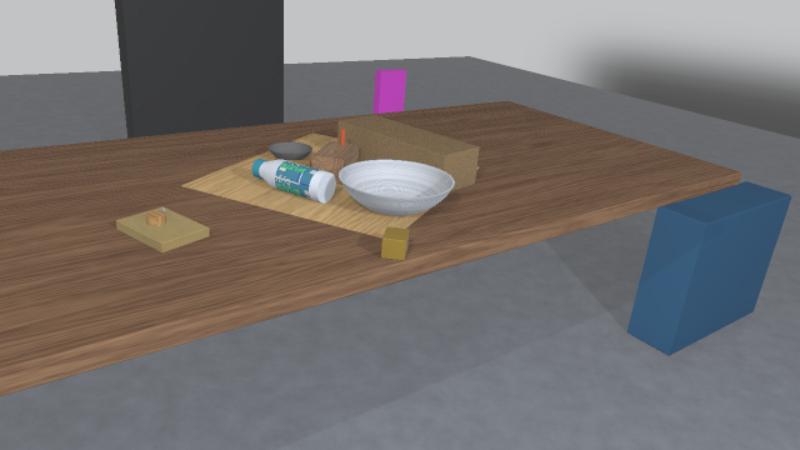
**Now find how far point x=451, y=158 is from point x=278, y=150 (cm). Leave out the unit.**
32.8

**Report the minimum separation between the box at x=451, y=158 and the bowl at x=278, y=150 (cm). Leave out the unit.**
4.8

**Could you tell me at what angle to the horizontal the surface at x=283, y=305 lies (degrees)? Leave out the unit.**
90

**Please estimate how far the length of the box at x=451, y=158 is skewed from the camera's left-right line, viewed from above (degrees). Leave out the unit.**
43

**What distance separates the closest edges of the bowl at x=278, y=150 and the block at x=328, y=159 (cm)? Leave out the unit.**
3.3

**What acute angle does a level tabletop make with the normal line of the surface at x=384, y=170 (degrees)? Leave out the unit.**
36

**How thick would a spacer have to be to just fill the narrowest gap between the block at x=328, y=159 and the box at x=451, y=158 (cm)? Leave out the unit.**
1.5

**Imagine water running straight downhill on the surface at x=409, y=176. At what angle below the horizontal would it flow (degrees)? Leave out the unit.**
49

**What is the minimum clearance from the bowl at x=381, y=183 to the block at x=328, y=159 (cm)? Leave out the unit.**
2.7

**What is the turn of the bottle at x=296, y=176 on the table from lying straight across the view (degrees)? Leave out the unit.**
31

